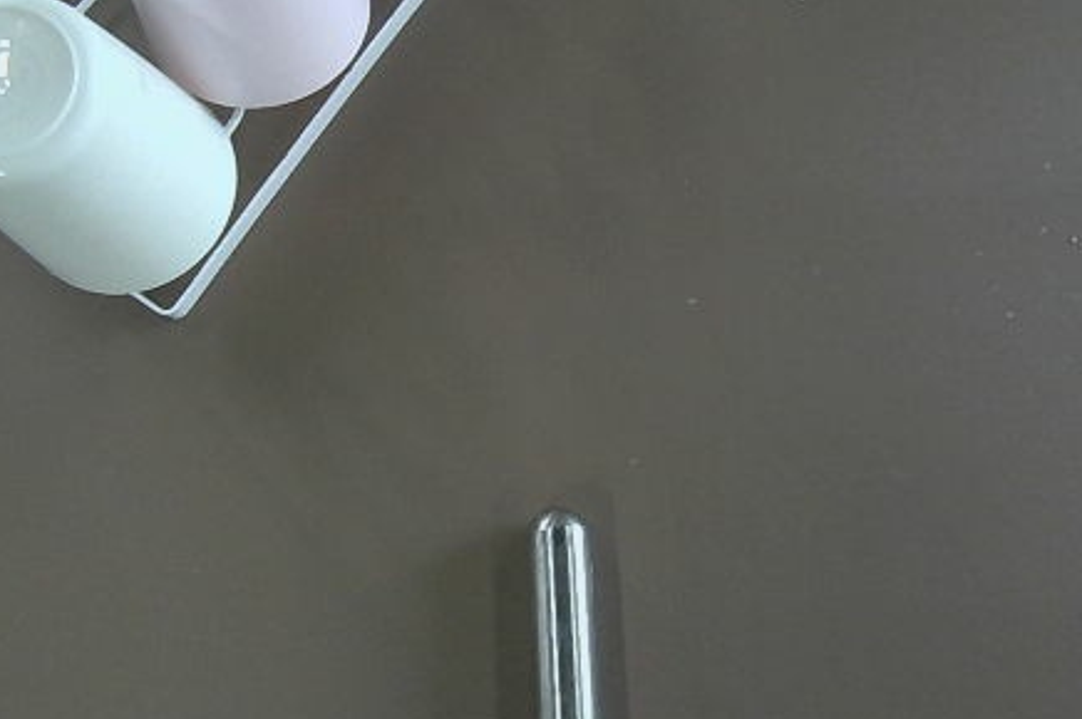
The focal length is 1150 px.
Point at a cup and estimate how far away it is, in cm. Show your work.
Pixel: (75, 147)
Opposite edges: (0, 228), (138, 56)
Apparent size = sqrt((138 - 0)^2 + (228 - 56)^2) = 221 px
Actual size ≈ 6.3 cm
Depth = focal length * actual size / apparent size = 1150 * 6.3 / 221 = 32.8 cm
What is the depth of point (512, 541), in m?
0.451
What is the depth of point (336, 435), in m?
0.457
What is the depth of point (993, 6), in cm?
48.1
